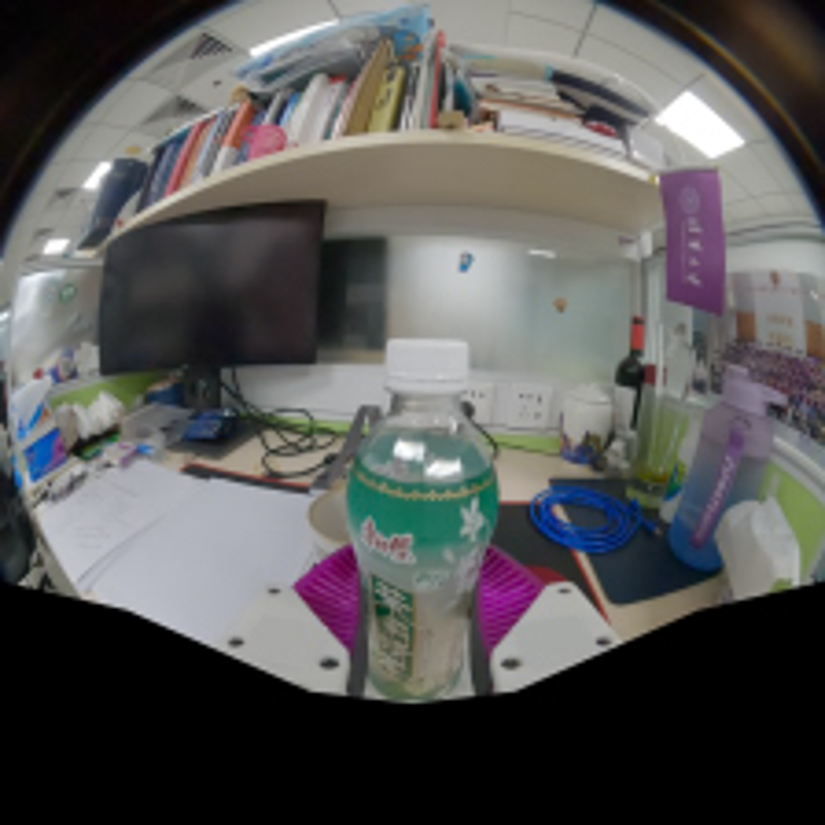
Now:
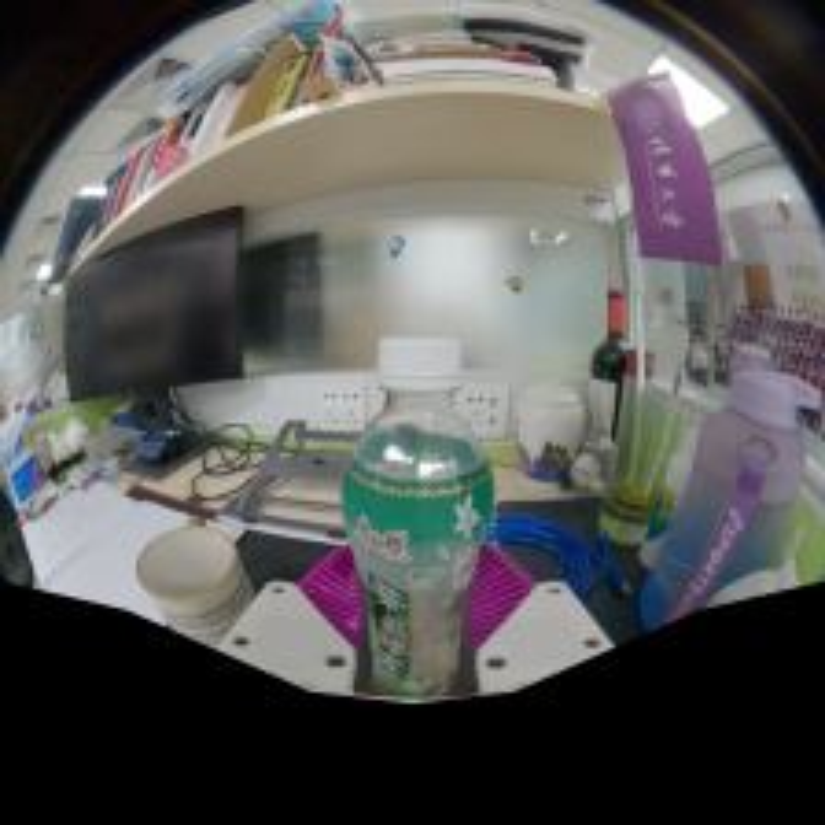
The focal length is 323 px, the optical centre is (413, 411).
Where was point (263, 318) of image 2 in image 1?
[331, 310]
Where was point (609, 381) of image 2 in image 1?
[630, 387]
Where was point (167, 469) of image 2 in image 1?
[225, 448]
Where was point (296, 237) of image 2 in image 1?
[374, 238]
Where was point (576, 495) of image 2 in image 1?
[606, 474]
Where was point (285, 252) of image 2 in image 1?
[359, 252]
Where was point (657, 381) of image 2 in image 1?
[669, 389]
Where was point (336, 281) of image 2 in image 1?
[409, 285]
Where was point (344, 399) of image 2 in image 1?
hidden
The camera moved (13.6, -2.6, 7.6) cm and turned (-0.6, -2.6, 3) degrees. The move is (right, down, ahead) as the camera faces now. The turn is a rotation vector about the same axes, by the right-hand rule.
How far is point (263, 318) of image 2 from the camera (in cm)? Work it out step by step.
Match in image 1: (331, 310)
Lens distortion: too large to triangulate
Depth ≈ 54.6 cm
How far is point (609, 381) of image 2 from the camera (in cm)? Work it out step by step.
Match in image 1: (630, 387)
Lens distortion: too large to triangulate
Depth ≈ 39.3 cm
